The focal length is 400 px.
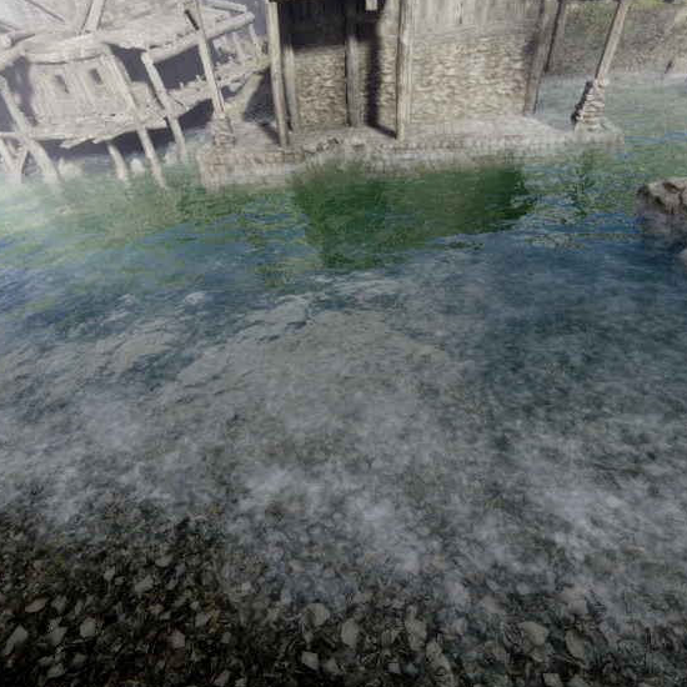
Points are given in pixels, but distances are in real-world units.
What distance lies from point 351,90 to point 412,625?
1818 cm

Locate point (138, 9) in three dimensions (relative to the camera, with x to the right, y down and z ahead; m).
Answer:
(-10.30, -16.66, 19.91)

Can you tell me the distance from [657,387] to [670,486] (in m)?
2.28

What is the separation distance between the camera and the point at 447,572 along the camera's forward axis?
507cm

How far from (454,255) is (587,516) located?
7.97 meters

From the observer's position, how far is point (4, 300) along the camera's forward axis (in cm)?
1261

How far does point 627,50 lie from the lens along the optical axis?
804 inches

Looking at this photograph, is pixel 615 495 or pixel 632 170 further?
pixel 632 170

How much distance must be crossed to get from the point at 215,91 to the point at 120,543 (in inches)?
649

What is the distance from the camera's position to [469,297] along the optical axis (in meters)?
10.3

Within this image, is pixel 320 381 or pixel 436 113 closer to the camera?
pixel 320 381

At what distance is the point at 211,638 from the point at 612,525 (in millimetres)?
5340

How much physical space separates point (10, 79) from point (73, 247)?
41.6ft

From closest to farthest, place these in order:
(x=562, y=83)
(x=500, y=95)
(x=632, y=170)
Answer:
(x=632, y=170) → (x=500, y=95) → (x=562, y=83)

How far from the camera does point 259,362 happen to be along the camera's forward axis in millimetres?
9078

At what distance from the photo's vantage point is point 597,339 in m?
8.71

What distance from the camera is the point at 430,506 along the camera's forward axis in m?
5.88

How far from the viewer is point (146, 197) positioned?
59.4ft

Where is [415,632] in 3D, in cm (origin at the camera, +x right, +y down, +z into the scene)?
(81, 328, 450)

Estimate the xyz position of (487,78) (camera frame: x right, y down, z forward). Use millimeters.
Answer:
(5633, -10431, 16315)

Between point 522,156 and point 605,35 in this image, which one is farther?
point 605,35

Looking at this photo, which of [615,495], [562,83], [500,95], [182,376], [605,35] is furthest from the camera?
[605,35]

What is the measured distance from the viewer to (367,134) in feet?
55.3
